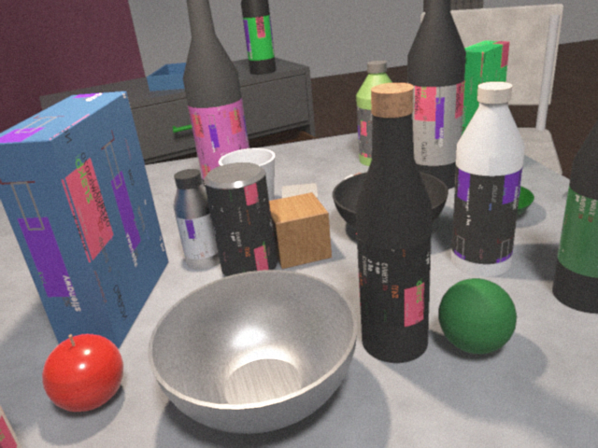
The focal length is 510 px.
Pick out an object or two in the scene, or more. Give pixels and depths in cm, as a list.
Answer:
- bowl (254, 350): 46.8 cm
- cube (300, 230): 57.9 cm
- can (241, 217): 53.8 cm
- bottle (487, 186): 49.9 cm

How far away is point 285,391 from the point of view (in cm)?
42.4

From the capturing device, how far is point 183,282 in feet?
1.942

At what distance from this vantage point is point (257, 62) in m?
1.432

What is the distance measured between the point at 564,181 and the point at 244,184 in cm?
48.1

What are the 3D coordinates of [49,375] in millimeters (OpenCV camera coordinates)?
(-196, 119, 404)

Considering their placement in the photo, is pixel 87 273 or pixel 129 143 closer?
pixel 87 273

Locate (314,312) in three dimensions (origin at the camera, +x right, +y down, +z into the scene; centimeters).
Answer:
(1.4, 7.9, 46.3)

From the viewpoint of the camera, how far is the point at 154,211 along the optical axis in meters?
0.597

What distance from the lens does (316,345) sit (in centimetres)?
45.2

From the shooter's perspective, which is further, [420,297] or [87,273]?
[87,273]

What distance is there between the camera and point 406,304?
417 millimetres

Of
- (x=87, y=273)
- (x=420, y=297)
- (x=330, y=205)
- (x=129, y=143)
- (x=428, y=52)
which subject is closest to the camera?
(x=420, y=297)

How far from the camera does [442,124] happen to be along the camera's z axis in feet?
2.284

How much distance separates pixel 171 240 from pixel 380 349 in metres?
0.352

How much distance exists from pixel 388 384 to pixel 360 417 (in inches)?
1.66

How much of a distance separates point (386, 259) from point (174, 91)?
3.611 ft

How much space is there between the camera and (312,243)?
591 mm
